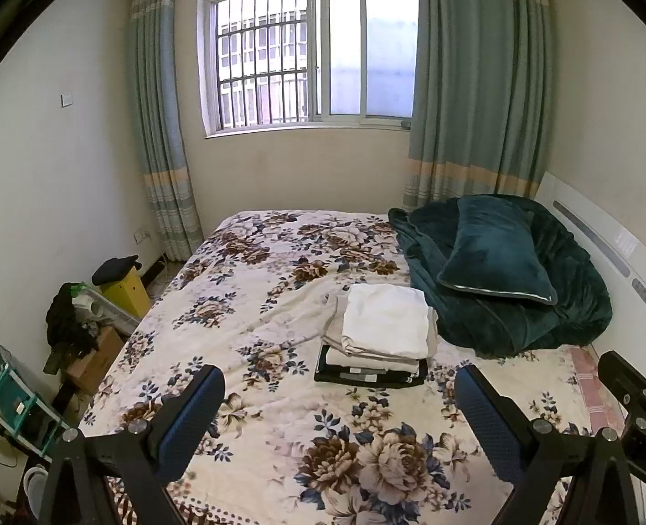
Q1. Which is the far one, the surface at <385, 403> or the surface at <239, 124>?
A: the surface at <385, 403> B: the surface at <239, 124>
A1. B

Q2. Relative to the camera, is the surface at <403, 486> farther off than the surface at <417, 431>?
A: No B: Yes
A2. A

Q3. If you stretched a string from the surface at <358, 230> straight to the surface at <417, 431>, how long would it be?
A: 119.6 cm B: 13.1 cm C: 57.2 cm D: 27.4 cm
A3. A

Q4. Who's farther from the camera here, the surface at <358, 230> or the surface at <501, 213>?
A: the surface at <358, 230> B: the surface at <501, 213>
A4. A

